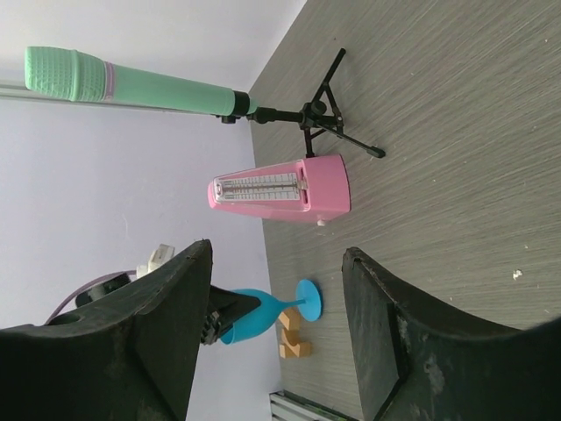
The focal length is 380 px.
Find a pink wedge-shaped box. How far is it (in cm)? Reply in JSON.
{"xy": [297, 192], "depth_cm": 56.2}
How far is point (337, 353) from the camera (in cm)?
62.0
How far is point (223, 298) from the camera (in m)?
0.56
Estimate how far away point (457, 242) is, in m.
0.40
